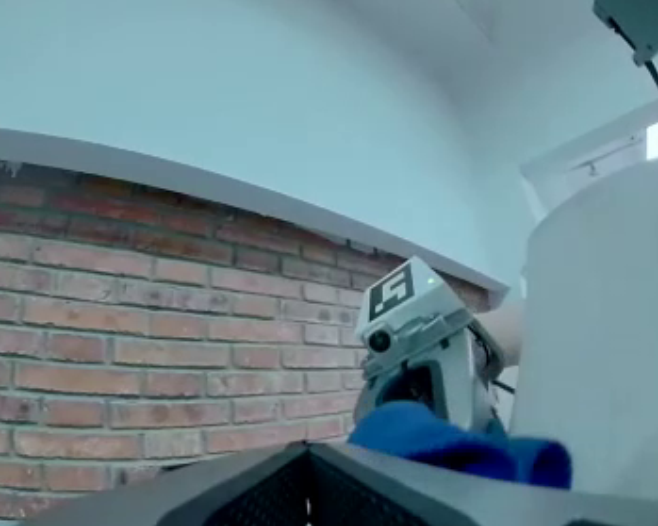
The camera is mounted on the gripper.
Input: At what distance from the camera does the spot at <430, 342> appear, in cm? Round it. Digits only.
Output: 21
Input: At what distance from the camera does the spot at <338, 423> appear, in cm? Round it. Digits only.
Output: 67
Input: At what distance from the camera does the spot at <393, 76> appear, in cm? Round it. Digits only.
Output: 133
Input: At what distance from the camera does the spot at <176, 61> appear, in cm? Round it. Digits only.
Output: 57
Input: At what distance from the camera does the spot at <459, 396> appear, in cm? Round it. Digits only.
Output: 15
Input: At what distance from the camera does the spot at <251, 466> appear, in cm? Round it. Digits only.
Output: 8
